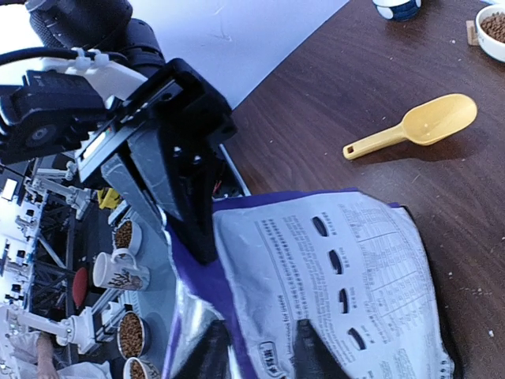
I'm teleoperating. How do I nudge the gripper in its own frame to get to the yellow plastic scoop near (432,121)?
276 millimeters to the right; 41 millimeters up; 304 millimeters forward
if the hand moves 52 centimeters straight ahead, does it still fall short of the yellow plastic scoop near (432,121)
no
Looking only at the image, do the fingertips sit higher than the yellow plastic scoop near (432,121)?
no
